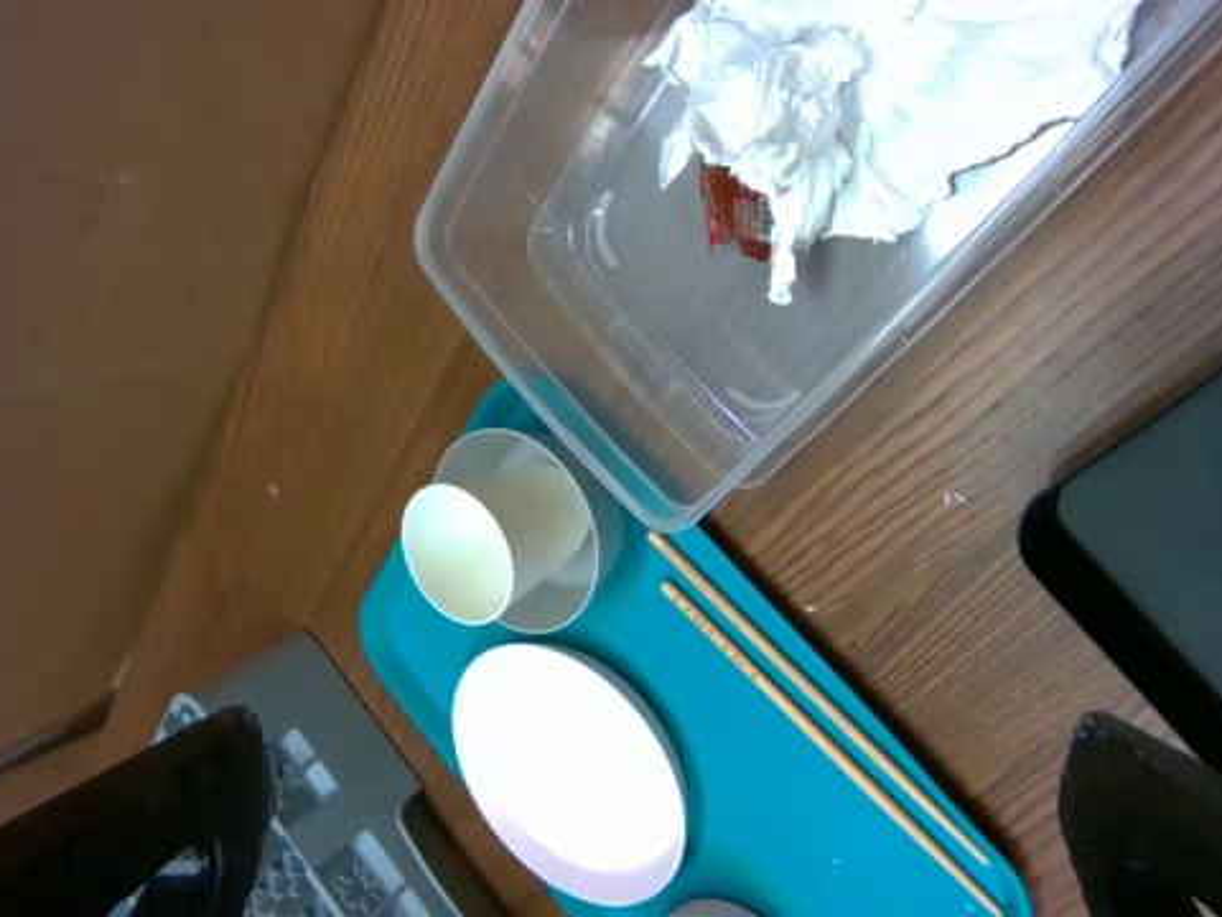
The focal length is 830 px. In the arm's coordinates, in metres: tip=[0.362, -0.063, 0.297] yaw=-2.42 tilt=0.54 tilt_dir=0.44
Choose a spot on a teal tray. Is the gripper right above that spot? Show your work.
Teal tray: at (798, 849)
Where the gripper would land: (1026, 360)
Gap right in the image ≈ -0.087 m
Gap up in the image ≈ -0.291 m
Image right, in the arm's axes = (cos(yaw), sin(yaw)) = (cos(-2.42), sin(-2.42)) = (-0.751, -0.661)
Image up, in the arm's axes = (-sin(yaw), cos(yaw)) = (0.661, -0.751)
Move = gap right · image right + gap up · image up = -0.087 · (-0.751, -0.661) + (-0.291) · (0.661, -0.751) = (-0.127, 0.276) m
Goal = tip + move = (0.362, -0.063) + (-0.127, 0.276) = (0.235, 0.213) m
Distance to move = √((-0.127)² + 0.276²) = 0.304 m
Lined up (within 0.02 m)? 0.304 ≥ 0.02, so no
